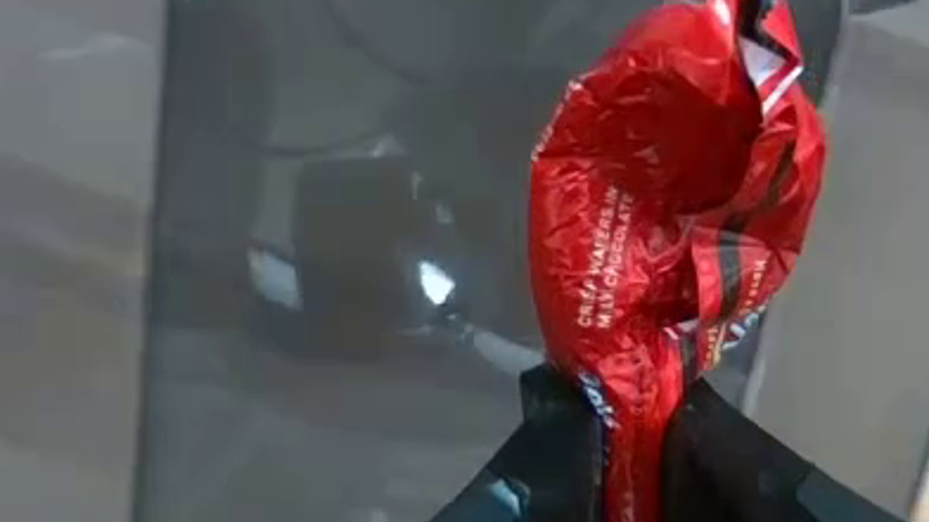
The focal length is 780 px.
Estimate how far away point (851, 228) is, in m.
0.153
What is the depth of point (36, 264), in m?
0.152
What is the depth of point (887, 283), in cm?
15.6
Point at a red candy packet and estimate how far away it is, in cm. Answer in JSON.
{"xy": [681, 150], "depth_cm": 8.4}
